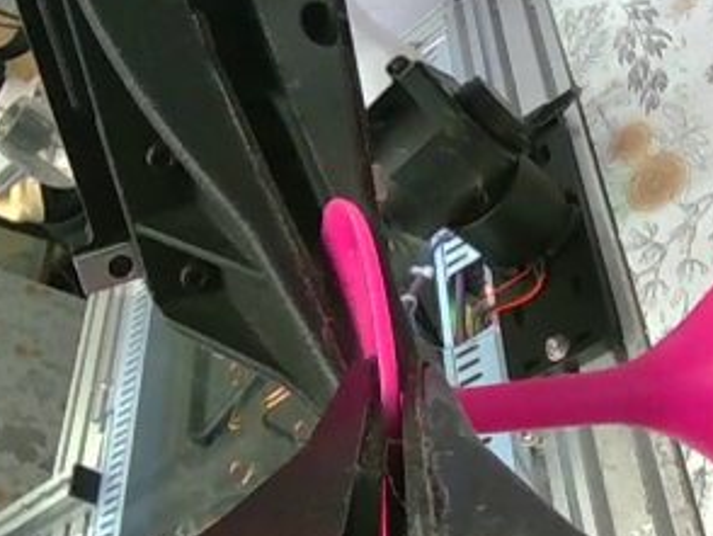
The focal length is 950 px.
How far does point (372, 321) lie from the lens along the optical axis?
0.16m

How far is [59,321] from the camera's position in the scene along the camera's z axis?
2613 millimetres

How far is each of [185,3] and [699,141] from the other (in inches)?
16.64

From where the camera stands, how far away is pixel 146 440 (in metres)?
0.82

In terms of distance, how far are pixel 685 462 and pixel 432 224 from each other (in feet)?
0.57

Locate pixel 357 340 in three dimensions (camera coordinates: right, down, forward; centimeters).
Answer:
(0.0, 1.2, 16.4)

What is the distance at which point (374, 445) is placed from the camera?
0.10 meters

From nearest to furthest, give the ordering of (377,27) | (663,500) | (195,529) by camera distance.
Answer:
(663,500)
(377,27)
(195,529)

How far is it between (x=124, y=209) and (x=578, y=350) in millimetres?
354

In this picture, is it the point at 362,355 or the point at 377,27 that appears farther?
the point at 377,27

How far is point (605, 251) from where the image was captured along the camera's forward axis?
54.1 centimetres

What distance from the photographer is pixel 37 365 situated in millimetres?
2471

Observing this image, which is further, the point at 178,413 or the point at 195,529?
the point at 178,413

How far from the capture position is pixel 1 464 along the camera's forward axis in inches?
87.99

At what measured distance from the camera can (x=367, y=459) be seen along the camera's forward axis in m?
0.10

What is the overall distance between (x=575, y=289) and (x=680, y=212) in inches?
2.83

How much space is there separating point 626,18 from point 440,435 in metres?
0.59

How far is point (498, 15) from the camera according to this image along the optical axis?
74.1 centimetres

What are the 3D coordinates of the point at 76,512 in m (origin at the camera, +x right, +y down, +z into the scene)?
(-0.237, 0.208, 0.819)

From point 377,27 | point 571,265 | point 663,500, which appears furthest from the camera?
point 571,265

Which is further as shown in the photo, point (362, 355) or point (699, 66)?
point (699, 66)

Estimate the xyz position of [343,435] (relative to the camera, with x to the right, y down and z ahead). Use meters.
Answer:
(-0.001, 0.019, 0.106)

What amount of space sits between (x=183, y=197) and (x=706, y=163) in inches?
15.57
